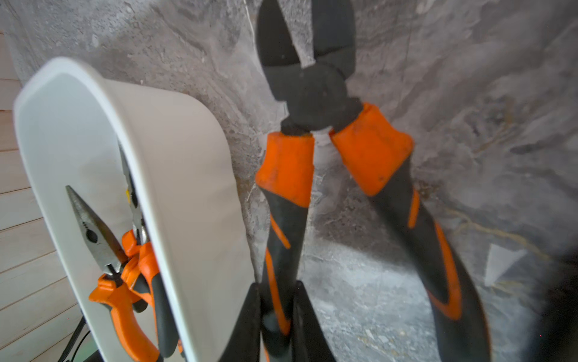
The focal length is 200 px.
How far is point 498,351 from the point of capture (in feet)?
0.292

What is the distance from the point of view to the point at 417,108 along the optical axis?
3.19 inches

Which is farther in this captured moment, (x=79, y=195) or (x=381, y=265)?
(x=79, y=195)

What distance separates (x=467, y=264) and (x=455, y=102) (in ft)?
0.209

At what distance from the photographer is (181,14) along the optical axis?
0.125 meters

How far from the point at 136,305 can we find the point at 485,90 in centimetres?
27.1

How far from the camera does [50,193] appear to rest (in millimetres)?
158

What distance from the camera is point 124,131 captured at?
0.234 ft

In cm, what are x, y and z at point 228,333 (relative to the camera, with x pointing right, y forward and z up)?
(-2.5, 10.4, -7.4)

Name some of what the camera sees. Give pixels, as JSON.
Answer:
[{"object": "orange-and-black diagonal cutter", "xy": [312, 91]}]

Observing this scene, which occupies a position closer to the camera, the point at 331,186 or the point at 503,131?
the point at 503,131

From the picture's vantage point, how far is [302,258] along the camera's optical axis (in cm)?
12.8

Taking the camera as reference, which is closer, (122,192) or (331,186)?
(331,186)

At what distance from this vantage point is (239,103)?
12.2cm

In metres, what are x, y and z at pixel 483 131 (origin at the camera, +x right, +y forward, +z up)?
(0.075, 0.073, 0.016)

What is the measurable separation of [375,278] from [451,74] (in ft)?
0.305

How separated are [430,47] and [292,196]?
7.3 centimetres

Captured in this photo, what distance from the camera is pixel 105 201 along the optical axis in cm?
18.5
